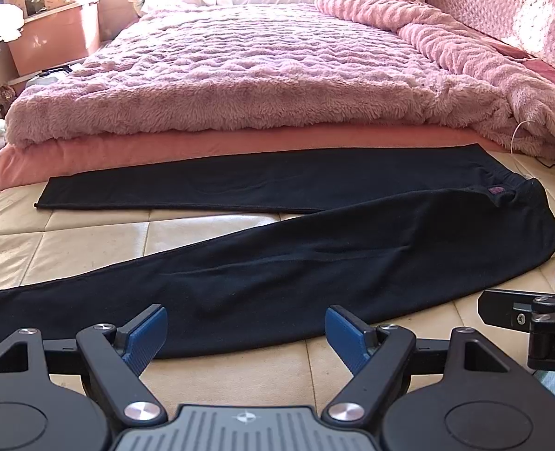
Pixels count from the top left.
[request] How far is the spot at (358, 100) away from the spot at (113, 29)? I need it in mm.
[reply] Looks like 2011 mm.
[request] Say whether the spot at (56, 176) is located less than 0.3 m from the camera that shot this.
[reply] no
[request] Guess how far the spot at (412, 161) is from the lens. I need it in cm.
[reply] Roughly 64.6 cm.
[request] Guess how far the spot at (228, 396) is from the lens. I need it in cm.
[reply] Maybe 31.9 cm.
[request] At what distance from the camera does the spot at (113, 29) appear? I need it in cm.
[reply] It's about 186.6 cm away.
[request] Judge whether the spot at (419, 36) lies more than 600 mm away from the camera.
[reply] yes
